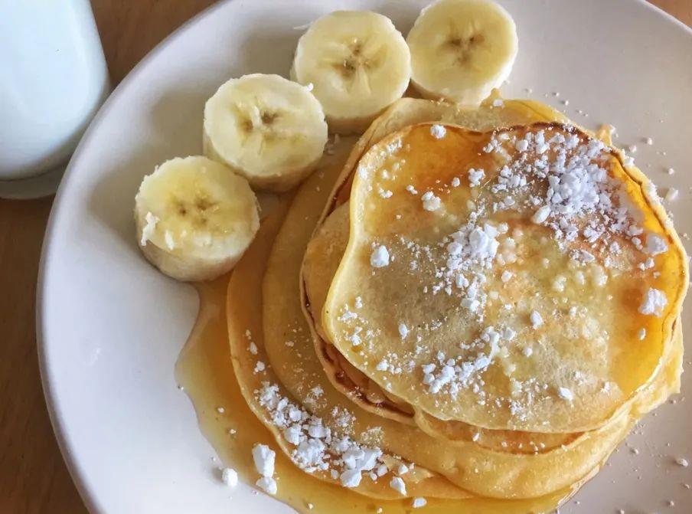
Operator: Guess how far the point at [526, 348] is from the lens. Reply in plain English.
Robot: In camera coordinates, the point at [526, 348] has a depth of 29.9 centimetres.
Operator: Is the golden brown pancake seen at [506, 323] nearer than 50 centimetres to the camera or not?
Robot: Yes.
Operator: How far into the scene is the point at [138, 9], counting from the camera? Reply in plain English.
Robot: Along the camera's viewing axis, the point at [138, 9] is 35.2 centimetres out.
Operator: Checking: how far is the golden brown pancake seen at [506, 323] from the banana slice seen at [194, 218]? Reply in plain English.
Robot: As the crow flies, the golden brown pancake seen at [506, 323] to the banana slice seen at [194, 218] is 8.7 centimetres.
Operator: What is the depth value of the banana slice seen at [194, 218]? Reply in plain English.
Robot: The banana slice seen at [194, 218] appears at a camera distance of 31.0 centimetres.
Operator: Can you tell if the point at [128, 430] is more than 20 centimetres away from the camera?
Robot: Yes.
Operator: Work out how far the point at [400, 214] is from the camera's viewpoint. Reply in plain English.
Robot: From where the picture was taken, the point at [400, 214] is about 30.7 centimetres away.
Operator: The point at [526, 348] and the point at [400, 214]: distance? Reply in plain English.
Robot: Measured point to point, the point at [526, 348] and the point at [400, 214] are 4.8 centimetres apart.
